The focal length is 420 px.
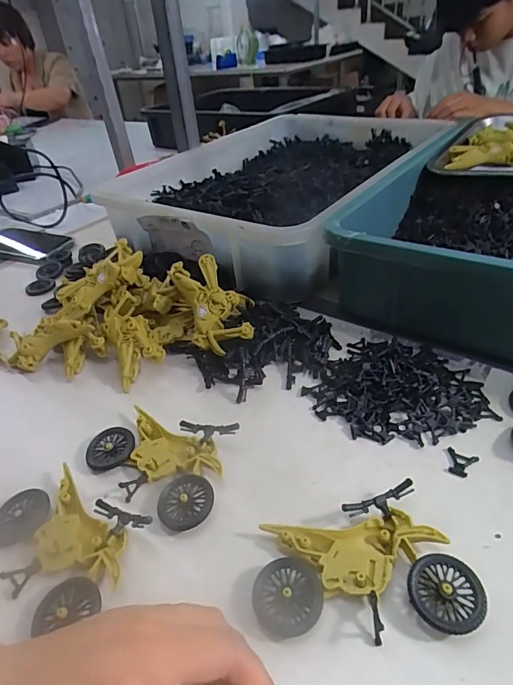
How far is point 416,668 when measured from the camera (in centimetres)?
20.9

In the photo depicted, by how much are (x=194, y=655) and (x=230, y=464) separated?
14.9cm

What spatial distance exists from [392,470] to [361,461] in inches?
0.86

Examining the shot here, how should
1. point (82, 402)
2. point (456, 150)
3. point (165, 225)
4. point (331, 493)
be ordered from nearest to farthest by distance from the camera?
point (331, 493)
point (82, 402)
point (165, 225)
point (456, 150)

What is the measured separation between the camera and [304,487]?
0.295 m

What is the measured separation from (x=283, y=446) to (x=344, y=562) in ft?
0.324

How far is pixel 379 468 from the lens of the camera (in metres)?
0.300

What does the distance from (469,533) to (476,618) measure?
0.172ft

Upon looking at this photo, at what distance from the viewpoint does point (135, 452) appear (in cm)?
31.9

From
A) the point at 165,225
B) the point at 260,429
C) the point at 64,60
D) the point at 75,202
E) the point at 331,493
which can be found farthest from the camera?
the point at 64,60

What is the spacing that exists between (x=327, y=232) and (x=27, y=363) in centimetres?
31.9

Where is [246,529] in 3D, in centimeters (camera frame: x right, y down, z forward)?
(-0.7, 12.1, 27.4)

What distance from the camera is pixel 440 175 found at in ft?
1.755

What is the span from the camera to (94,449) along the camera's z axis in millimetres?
325

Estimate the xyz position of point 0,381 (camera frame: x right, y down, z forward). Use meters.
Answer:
(-0.254, 0.039, 0.420)

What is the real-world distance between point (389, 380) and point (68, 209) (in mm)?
775

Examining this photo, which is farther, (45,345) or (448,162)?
(448,162)

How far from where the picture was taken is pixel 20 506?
29.2 cm

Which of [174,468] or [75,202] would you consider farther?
[75,202]

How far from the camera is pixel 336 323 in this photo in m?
0.436

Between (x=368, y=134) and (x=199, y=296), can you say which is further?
(x=368, y=134)

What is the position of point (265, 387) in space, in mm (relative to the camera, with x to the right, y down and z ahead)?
(8, 40, 378)

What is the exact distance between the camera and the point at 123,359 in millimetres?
394
